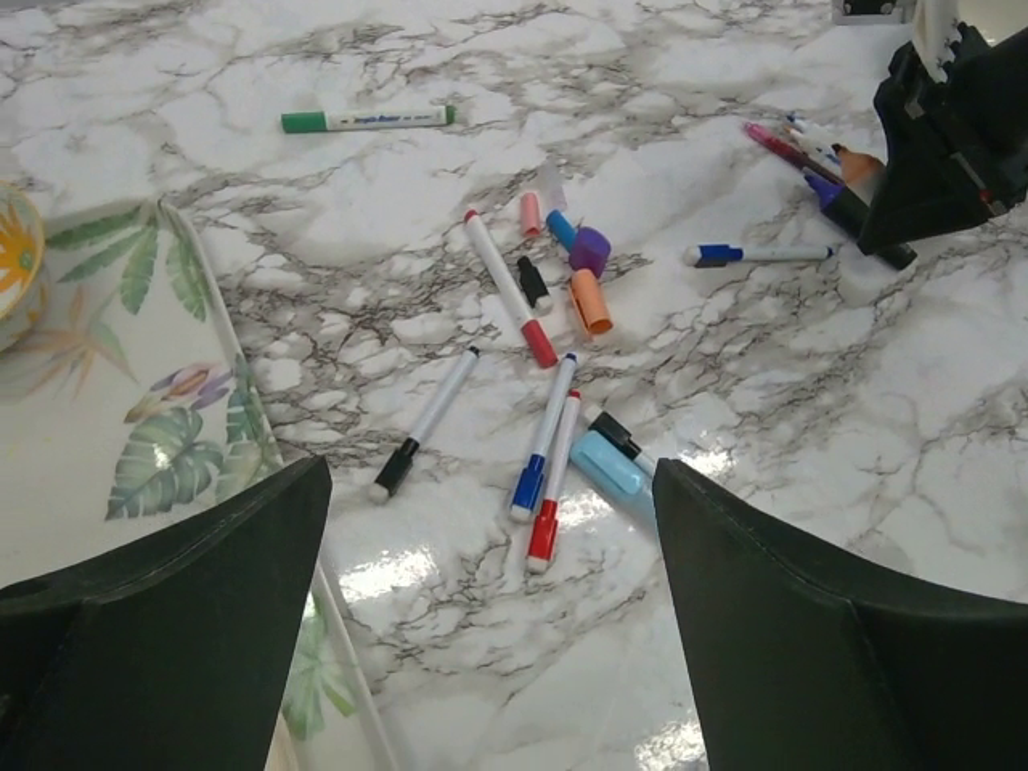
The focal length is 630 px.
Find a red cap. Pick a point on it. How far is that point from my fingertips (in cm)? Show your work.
Where the fingertips would meet: pixel (491, 472), depth ≈ 14.9 cm
Red cap: pixel (534, 330), depth ≈ 40.0 cm
Ahead = object depth - fingertip depth = 40.0 - 14.9 = 25.1 cm
Right of the fingertips ≈ 1.6 cm
Down from the fingertips ≈ -5.9 cm
Distance = sqrt(ahead^2 + right^2 + down^2) = sqrt(25.1^2 + 1.6^2 + (-5.9)^2) = 25.8 cm
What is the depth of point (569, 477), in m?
0.377
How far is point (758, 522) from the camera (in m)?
0.101
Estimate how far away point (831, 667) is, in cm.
6.7
